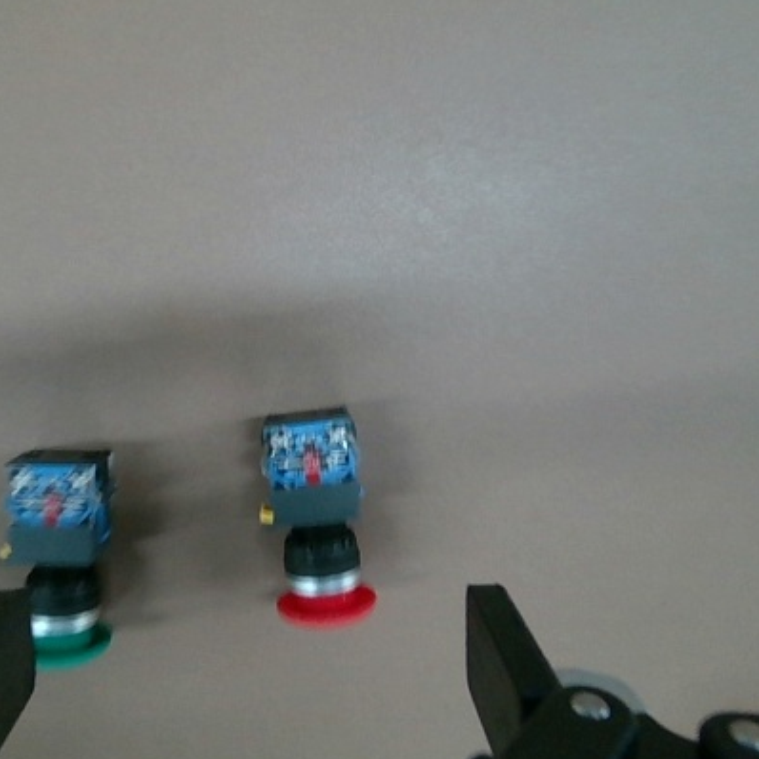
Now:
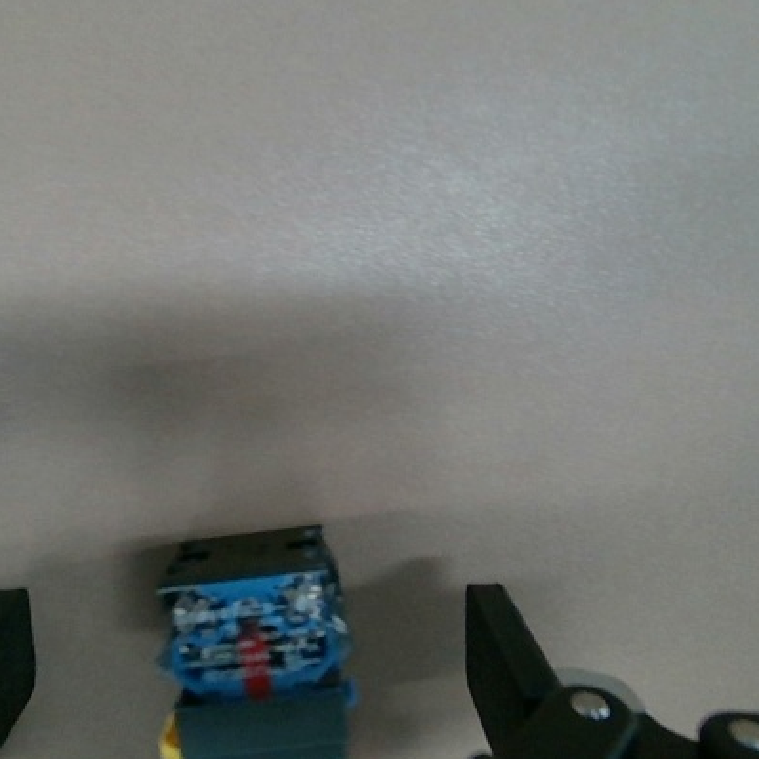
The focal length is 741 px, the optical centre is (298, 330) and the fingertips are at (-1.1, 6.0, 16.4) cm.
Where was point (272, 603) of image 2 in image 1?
[321, 437]
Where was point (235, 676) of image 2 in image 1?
[302, 474]
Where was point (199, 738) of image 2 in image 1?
[282, 508]
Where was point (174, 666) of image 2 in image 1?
[271, 468]
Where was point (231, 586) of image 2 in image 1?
[300, 427]
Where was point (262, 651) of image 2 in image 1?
[316, 461]
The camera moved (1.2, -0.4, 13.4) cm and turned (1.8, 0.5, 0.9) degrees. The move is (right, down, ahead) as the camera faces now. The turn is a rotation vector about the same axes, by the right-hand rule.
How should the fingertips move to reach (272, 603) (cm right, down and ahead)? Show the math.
Match in image 1: (321, 437)
Lens distortion: small
Without the rotation = (321, 437) rotated by (-1.8, -0.5, -0.9) degrees = (316, 461)
Disparity in y = 461 - 603 = -142 px
Pixels from centre = 461 - 330 = 131 px
Depth = (focal length · move down - pixels from centre · move ahead) / disparity = (741 · (-0.4) - 131 · 13.4) / (-142) = (-296.4 - 1755.4) / (-142) = -2051.8 / (-142) = 14.4 cm
Right of the camera = (x - centre x) · depth / focal length = (272 - 298) · 14.4 / 741 = -0.5 cm
Down from the camera = (y - centre y) · depth / focal length = (603 - 330) · 14.4 / 741 = 5.3 cm
Offset = (right, down, depth) - fingertips = (-0.5, 5.3, 14.4) - (-1.1, 6.0, 16.4) = (0.6, -0.7, -2.0) cm
Between the fingers? yes
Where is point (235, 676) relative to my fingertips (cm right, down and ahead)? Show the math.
Match in image 1: (302, 474)
Lens distortion: small
Without the rotation = (302, 474) rotated by (-1.8, -0.5, -0.9) degrees = (298, 498)
Disparity in y = 498 - 676 = -178 px
Pixels from centre = 498 - 330 = 168 px
Depth = (focal length · move down - pixels from centre · move ahead) / disparity = (741 · (-0.4) - 168 · 13.4) / (-178) = (-296.4 - 2251.2) / (-178) = -2547.6 / (-178) = 14.3 cm
Right of the camera = (x - centre x) · depth / focal length = (235 - 298) · 14.3 / 741 = -1.2 cm
Down from the camera = (y - centre y) · depth / focal length = (676 - 330) · 14.3 / 741 = 6.7 cm
Offset = (right, down, depth) - fingertips = (-1.2, 6.7, 14.3) - (-1.1, 6.0, 16.4) = (-0.1, 0.7, -2.1) cm
Between the fingers? yes
